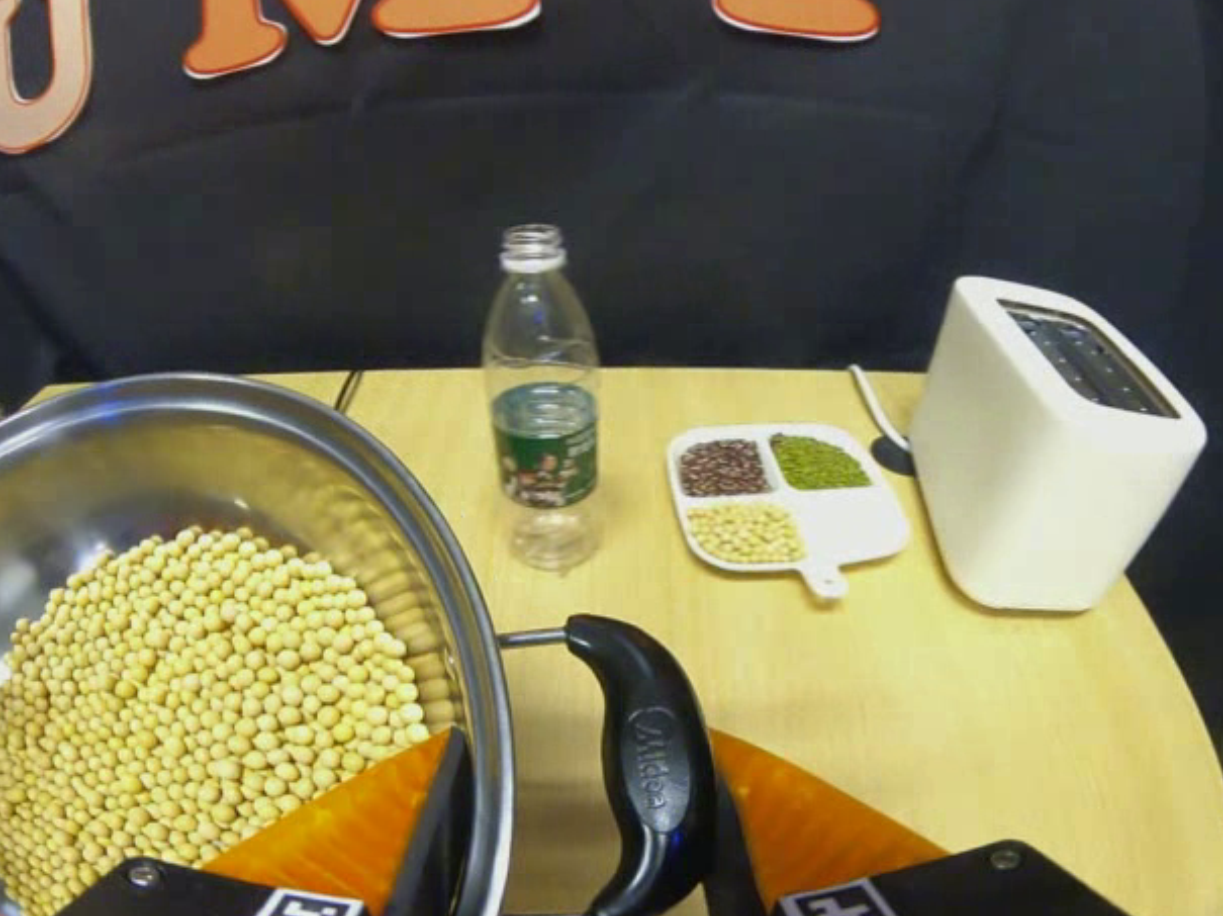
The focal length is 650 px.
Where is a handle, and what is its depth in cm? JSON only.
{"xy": [662, 783], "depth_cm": 10.6}
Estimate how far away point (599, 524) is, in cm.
40.3
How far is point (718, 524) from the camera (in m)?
0.393
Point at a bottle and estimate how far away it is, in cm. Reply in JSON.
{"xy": [544, 362], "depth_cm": 31.5}
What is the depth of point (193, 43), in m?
0.433
